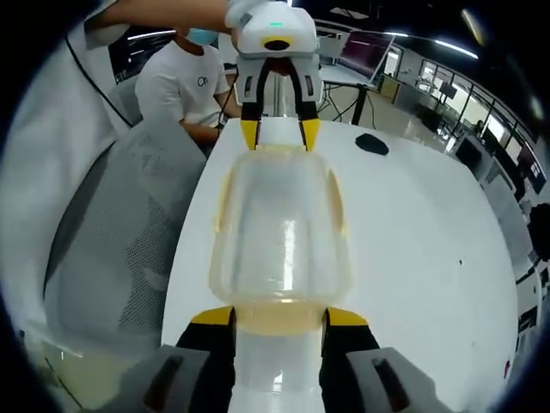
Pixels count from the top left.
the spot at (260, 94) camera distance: 18.2 centimetres
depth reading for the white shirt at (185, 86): 49.8 centimetres
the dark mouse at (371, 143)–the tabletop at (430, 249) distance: 32.1 centimetres
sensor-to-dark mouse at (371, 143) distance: 42.5 centimetres
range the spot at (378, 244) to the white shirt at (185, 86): 80.3 centimetres
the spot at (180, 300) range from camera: 21.8 centimetres
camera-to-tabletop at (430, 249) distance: 26.7 centimetres
